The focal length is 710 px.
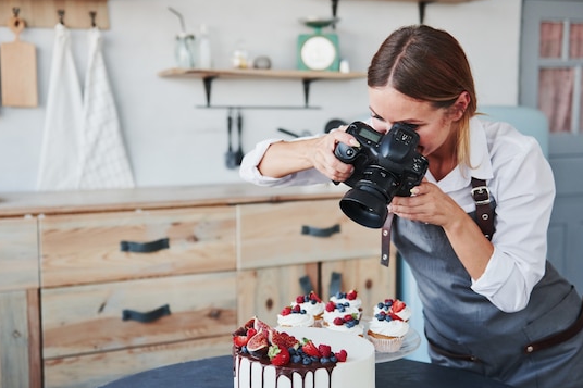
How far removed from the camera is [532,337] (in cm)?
160

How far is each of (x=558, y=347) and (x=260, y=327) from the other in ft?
2.58

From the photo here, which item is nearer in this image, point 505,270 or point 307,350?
point 307,350

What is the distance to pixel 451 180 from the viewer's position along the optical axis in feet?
5.16

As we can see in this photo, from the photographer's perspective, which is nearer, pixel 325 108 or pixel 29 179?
pixel 29 179

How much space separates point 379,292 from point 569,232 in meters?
1.56

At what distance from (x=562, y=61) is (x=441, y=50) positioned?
2878 mm

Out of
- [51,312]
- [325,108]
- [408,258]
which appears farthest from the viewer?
[325,108]

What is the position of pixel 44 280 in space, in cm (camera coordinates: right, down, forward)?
(-83, 29, 237)

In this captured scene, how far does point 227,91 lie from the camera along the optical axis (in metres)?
3.21

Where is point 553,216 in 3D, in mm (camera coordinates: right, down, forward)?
(1433, 125, 3942)

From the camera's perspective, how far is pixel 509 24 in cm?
381

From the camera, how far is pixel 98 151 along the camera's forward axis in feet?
9.67

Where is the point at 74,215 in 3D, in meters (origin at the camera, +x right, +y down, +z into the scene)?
(-0.74, 0.07, 2.40)

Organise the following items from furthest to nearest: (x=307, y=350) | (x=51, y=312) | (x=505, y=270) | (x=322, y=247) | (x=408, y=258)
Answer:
(x=322, y=247) > (x=51, y=312) > (x=408, y=258) > (x=505, y=270) > (x=307, y=350)

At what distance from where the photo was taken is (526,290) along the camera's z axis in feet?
4.68

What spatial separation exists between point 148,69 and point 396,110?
189 cm

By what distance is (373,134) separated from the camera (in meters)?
1.36

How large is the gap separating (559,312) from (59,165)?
6.72 feet

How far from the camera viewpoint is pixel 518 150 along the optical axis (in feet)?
4.96

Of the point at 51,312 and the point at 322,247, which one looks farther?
the point at 322,247

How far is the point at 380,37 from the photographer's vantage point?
11.5 feet

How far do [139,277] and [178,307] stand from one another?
0.18 meters
